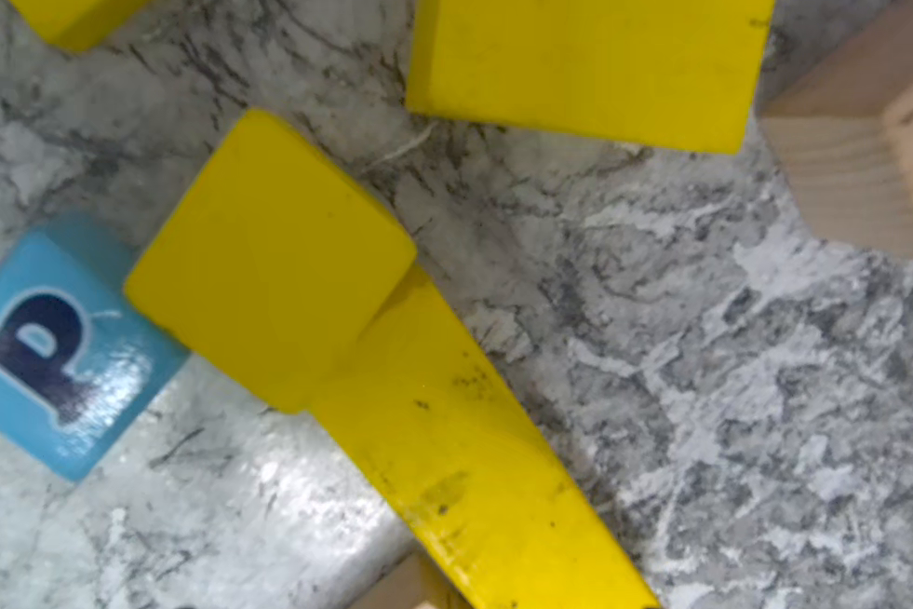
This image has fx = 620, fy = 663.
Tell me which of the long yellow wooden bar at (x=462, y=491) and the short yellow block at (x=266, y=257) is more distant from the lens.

Looks like the long yellow wooden bar.

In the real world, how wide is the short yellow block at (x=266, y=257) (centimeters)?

My estimate is 2.9 centimeters.

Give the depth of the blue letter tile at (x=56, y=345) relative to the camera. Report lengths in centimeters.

That's 9.2 centimeters.

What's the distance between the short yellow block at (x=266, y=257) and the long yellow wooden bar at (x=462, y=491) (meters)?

They're about 0.057 meters apart.

